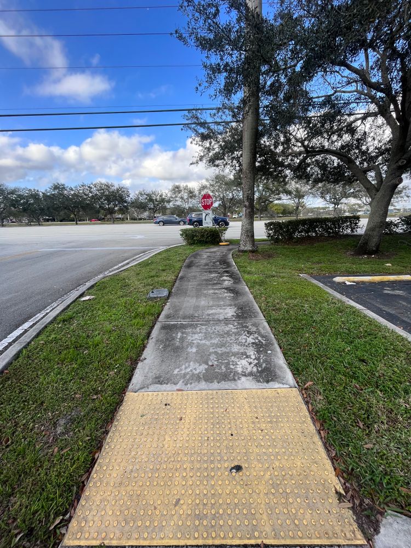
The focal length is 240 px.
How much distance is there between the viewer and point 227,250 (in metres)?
9.96

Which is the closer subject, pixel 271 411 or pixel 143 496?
pixel 143 496

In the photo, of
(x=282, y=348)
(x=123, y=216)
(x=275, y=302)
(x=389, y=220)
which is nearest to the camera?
(x=282, y=348)

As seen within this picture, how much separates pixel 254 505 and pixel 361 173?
10.2 metres

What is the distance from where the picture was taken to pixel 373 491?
138 centimetres

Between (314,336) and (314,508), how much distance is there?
6.22ft

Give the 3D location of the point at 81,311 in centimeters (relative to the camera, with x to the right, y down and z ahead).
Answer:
(-206, 62, 400)

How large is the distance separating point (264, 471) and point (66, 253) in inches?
446

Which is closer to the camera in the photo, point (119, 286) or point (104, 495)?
point (104, 495)

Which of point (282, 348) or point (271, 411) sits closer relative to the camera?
point (271, 411)

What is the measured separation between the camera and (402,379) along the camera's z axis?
7.27ft

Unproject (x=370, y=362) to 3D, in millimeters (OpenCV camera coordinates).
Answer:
(1689, 908, 2465)

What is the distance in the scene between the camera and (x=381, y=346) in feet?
8.92

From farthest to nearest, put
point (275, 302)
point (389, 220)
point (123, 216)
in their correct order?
point (123, 216) → point (389, 220) → point (275, 302)

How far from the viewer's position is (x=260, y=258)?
8.00 meters

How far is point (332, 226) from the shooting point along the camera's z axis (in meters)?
13.0

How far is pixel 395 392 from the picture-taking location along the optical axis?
207 cm

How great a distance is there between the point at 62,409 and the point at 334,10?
6.91 m

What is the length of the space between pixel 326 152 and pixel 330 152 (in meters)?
0.11

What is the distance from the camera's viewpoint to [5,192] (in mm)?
53375

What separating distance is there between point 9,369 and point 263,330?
9.66ft

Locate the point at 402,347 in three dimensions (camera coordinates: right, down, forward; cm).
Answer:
(220, 82, 268)

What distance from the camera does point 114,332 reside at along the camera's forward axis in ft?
10.6
